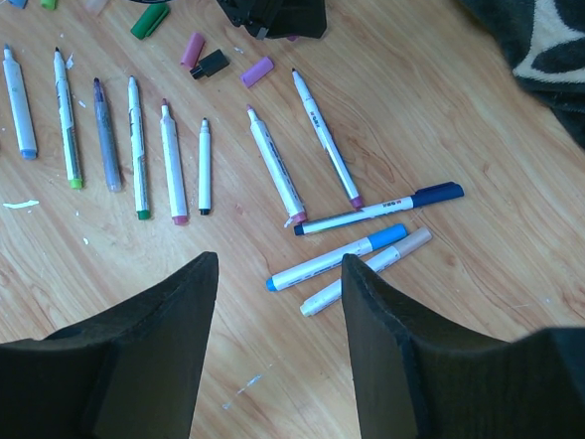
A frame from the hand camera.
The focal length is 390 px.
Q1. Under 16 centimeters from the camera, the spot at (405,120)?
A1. no

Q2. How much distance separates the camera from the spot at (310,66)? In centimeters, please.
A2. roughly 33.8 centimeters

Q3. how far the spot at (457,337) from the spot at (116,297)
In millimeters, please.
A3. roughly 328 millimeters

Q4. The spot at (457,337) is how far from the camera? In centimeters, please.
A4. roughly 7.2 centimeters

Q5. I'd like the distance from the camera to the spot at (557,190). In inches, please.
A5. roughly 12.4 inches

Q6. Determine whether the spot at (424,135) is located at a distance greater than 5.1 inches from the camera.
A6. yes

